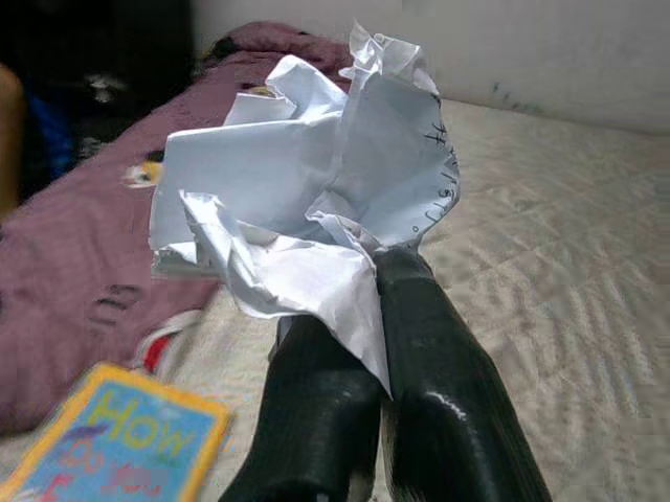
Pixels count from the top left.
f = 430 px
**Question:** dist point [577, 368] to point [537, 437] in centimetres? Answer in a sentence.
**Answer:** The Euclidean distance from point [577, 368] to point [537, 437] measures 13.1 centimeters.

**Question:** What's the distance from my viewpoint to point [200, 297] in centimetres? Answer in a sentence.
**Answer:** The z-distance from the camera to point [200, 297] is 57.8 centimeters.

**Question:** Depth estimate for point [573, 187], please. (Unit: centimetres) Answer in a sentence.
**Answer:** In this image, the depth of point [573, 187] is roughly 94.3 centimeters.

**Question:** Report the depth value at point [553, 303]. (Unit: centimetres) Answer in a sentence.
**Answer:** From the lens, point [553, 303] is about 64.9 centimeters away.

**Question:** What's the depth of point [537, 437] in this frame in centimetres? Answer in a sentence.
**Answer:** The distance between the camera and point [537, 437] comes out to 47.9 centimeters.

